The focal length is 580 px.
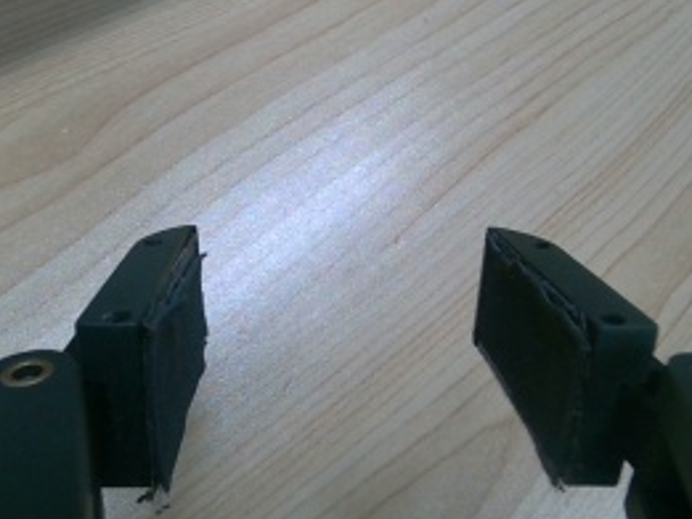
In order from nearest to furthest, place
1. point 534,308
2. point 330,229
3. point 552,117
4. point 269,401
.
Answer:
point 534,308
point 269,401
point 330,229
point 552,117

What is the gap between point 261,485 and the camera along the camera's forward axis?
0.409ft

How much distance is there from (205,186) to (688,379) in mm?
116

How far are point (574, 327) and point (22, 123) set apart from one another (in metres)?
0.139

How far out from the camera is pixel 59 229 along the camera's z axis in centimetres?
13.6

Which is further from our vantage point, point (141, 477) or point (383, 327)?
point (383, 327)

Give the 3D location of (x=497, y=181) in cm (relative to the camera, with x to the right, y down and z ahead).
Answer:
(4.5, -2.3, 17.7)

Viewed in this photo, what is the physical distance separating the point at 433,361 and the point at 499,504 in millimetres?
37

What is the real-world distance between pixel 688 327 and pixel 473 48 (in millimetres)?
109

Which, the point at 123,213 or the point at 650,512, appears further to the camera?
the point at 123,213

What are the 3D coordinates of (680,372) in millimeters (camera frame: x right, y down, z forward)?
(42, 14, 74)

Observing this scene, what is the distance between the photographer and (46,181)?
0.140m

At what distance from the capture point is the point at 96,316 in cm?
7.5

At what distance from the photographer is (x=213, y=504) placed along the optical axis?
120 millimetres

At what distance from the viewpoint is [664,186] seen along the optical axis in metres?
0.194

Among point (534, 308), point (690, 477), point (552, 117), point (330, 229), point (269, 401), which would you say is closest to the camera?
point (690, 477)

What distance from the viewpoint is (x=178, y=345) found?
3.49 inches

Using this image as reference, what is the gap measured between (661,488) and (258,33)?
157 millimetres

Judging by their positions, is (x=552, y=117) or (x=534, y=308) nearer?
(x=534, y=308)

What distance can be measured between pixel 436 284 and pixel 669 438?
9.0 centimetres

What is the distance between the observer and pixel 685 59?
22.3cm

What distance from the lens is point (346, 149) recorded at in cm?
16.7

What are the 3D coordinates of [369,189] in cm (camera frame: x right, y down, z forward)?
(0.6, -2.0, 16.4)
